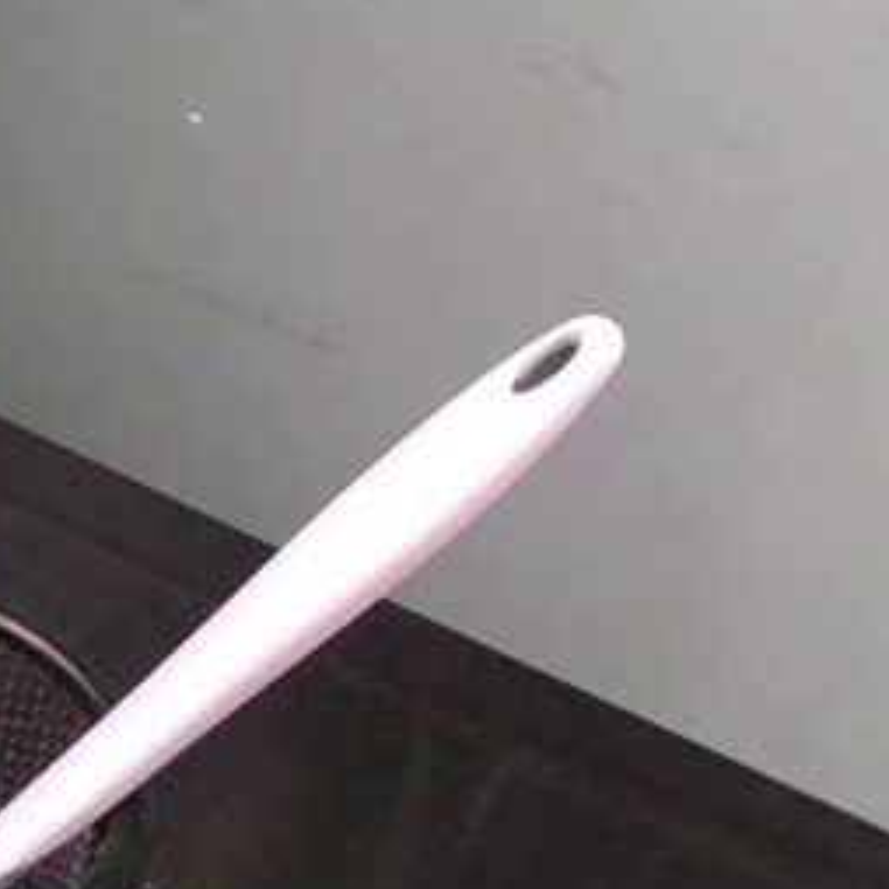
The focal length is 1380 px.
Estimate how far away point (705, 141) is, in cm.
65.3
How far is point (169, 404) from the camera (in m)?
0.794
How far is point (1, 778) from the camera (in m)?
0.210
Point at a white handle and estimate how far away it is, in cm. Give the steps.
Position in the image: (453, 467)
Edges: (210, 616), (267, 682)
Span in the image = √((267 - 210)² + (682 - 616)²) = 87 px
True span ≈ 1.2 cm
Depth = focal length · true span / span in the image = 1380 · 1.2 / 87 = 19.0 cm
